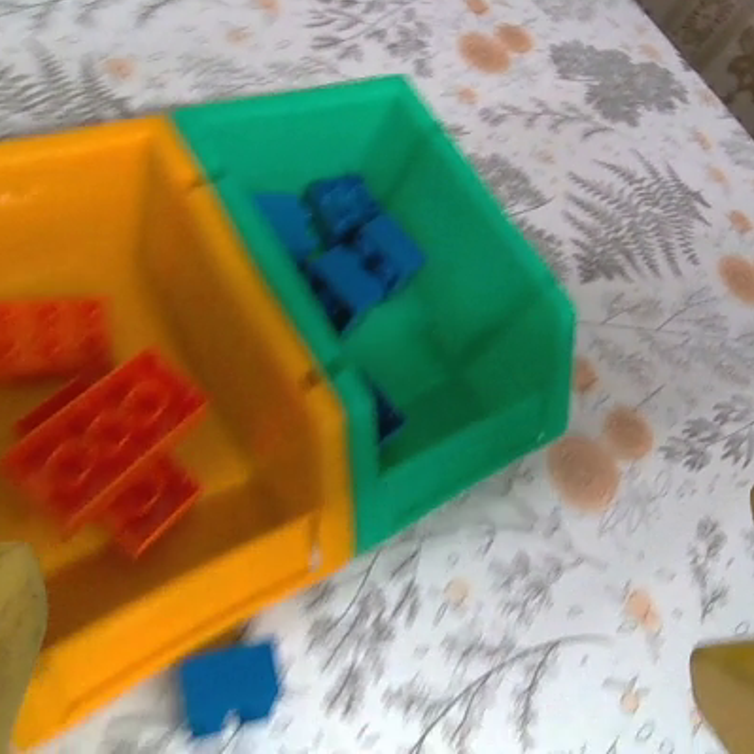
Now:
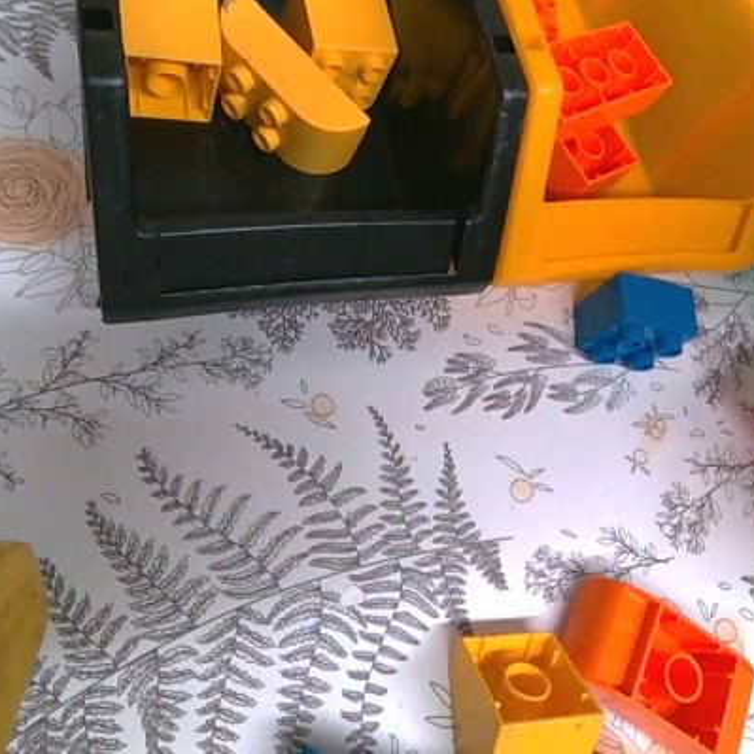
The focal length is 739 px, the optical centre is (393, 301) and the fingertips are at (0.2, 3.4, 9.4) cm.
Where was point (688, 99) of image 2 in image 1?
[247, 392]
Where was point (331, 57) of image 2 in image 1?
out of view
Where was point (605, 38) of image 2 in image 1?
[127, 374]
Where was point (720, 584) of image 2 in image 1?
out of view
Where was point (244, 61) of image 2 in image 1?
out of view
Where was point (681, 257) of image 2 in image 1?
[258, 602]
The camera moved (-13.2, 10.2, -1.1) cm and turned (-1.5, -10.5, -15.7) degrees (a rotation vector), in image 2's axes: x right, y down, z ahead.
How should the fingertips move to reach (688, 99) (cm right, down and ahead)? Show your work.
In image 1: (247, 392)
Lens distortion: small
Corrected for the turn = (247, 392) rotated by (1.5, 10.5, 15.7) degrees = (367, 347)
Disparity in x = 367 - 688 = -321 px
Pixels from centre = 367 - 393 = -26 px
Depth = (focal length * move right - pixels from centre * move ahead) / disparity = (739 * (-13.2) - (-26) * (-1.1)) / (-321) = (-9754.8 - 28.6) / (-321) = -9783.4 / (-321) = 30.5 cm
Right of the camera = (x - centre x) * depth / focal length = (688 - 393) * 30.5 / 739 = 12.2 cm
Down from the camera = (y - centre y) * depth / focal length = (99 - 301) * 30.5 / 739 = -8.3 cm
From the fingertips = (right, down, depth) - fingertips = (12.2, -8.3, 30.5) - (0.2, 3.4, 9.4) = (12.0, -11.7, 21.1) cm
Between the fingers? no
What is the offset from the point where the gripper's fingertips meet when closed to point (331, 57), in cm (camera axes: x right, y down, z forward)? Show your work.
In image 1: out of view, so can't triangulate
Estimated depth ~ 25.6 cm
Right of the camera = (x - centre x) * depth / focal length = (331 - 393) * 25.6 / 739 = -2.1 cm
Down from the camera = (y - centre y) * depth / focal length = (57 - 301) * 25.6 / 739 = -8.5 cm
From the fingertips = (right, down, depth) - fingertips = (-2.1, -8.5, 25.6) - (0.2, 3.4, 9.4) = (-2.3, -11.9, 16.2) cm
Between the fingers? no
